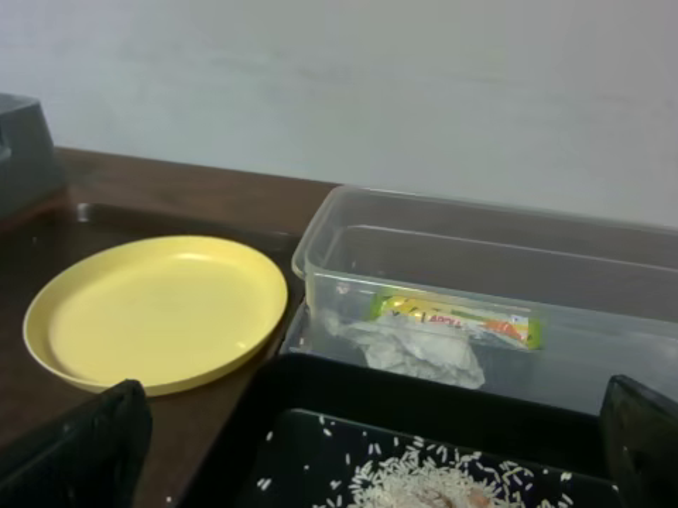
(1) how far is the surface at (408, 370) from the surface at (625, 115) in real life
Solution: ~420 millimetres
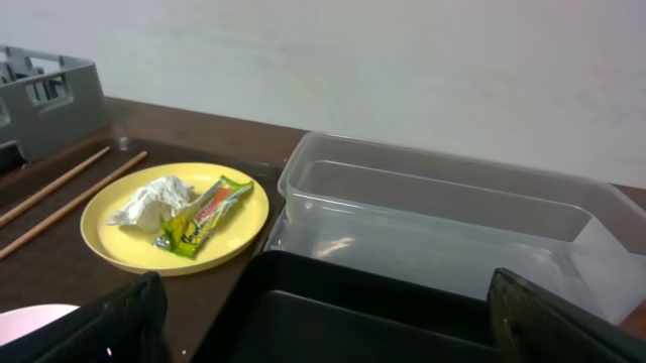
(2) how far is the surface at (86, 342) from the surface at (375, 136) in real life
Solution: ~568 millimetres
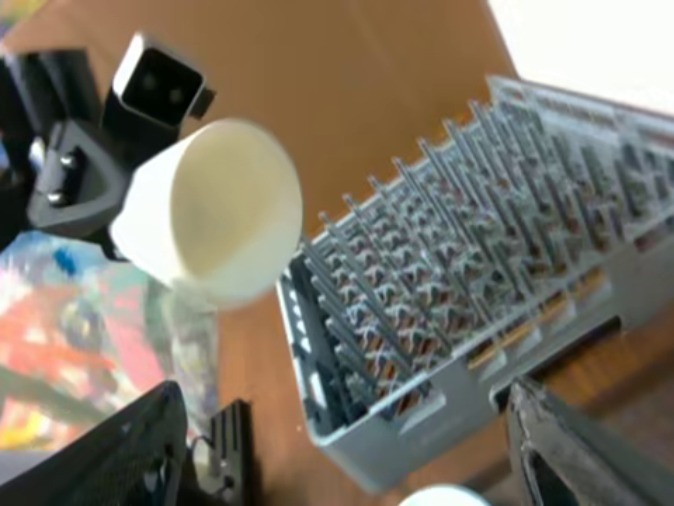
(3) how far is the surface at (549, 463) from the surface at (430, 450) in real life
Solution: ~434 millimetres
